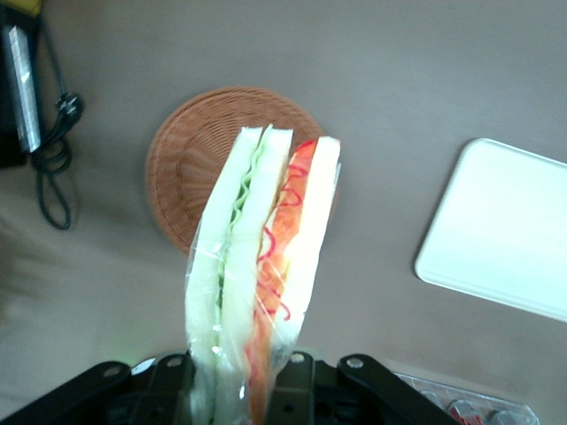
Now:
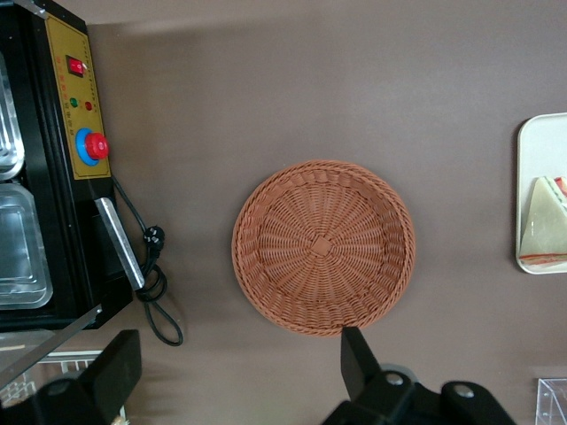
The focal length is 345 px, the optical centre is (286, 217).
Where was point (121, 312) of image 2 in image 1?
[9, 173]
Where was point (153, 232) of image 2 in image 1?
[72, 98]
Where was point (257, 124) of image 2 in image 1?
[224, 30]
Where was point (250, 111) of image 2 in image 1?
[222, 12]
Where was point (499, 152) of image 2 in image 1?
[441, 159]
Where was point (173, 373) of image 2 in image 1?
[48, 256]
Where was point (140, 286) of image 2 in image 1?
[34, 148]
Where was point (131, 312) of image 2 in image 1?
[21, 178]
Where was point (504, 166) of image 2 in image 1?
[440, 174]
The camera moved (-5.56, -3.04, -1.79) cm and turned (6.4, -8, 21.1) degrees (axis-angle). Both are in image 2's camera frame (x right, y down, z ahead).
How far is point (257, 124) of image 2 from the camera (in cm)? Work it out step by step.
In image 1: (224, 30)
Lens distortion: small
With the camera's turn undone = (224, 30) rotated by (-6.4, 8, -21.1) degrees = (222, 104)
Shift in x = 222 - 257 = -35 px
Pixels from centre = 222 - 286 = -64 px
Depth = (focal length · move right - pixels from centre · move ahead) / shift = (345 · (-5.56) - (-64) · (-1.79)) / (-35) = (-1918.2 - 114.56) / (-35) = -2032.76 / (-35) = 58.1 cm
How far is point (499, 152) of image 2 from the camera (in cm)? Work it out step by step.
In image 1: (441, 159)
Lens distortion: small
With the camera's turn undone = (441, 159) rotated by (-6.4, 8, -21.1) degrees = (471, 131)
Shift in x = 471 - 499 = -28 px
Pixels from centre = 471 - 286 = 185 px
Depth = (focal length · move right - pixels from centre · move ahead) / shift = (345 · (-5.56) - 185 · (-1.79)) / (-28) = (-1918.2 - (-331.15)) / (-28) = -1587.05 / (-28) = 56.7 cm
